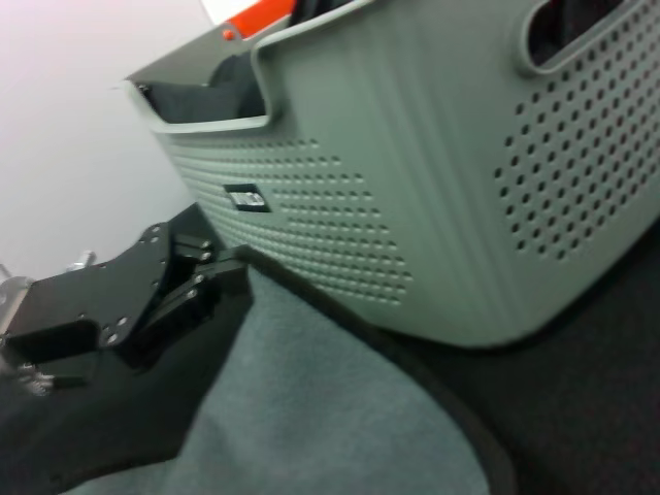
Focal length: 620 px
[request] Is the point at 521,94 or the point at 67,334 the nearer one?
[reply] the point at 521,94
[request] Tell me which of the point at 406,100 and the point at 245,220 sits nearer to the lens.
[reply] the point at 406,100
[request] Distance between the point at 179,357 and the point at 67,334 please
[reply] about 156 mm
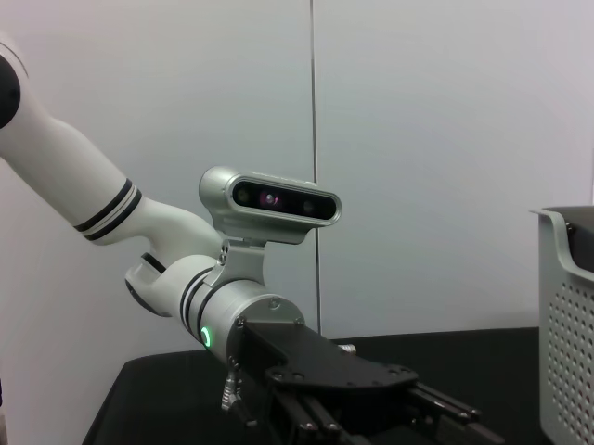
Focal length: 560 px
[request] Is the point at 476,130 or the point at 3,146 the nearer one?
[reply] the point at 3,146
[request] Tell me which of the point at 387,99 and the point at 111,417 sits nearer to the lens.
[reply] the point at 111,417
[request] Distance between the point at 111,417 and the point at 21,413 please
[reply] about 246 mm
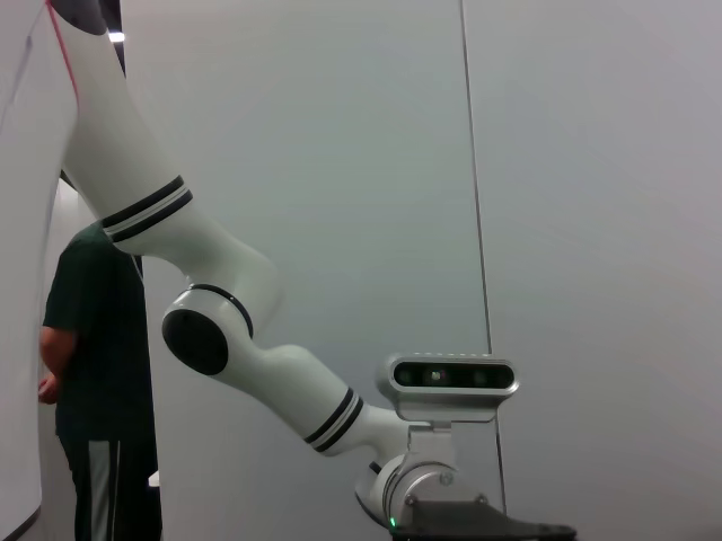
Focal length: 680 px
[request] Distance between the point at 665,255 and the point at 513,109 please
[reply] about 254 mm
